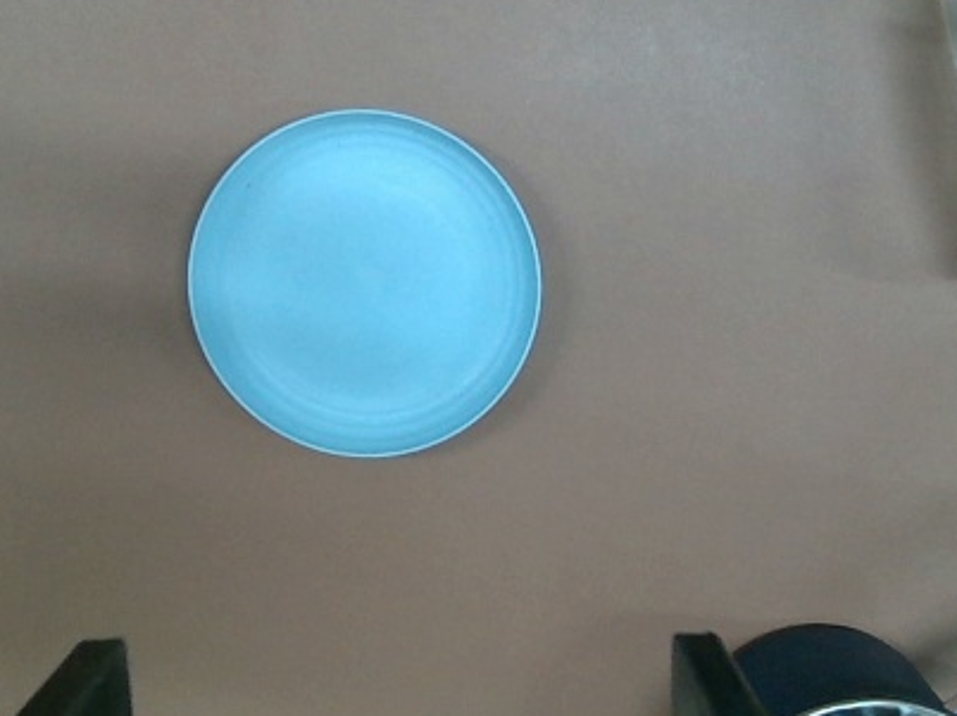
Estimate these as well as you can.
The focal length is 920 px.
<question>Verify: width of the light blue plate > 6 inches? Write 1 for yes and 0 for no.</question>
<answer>1</answer>
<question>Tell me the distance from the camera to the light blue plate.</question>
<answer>21.3 inches</answer>
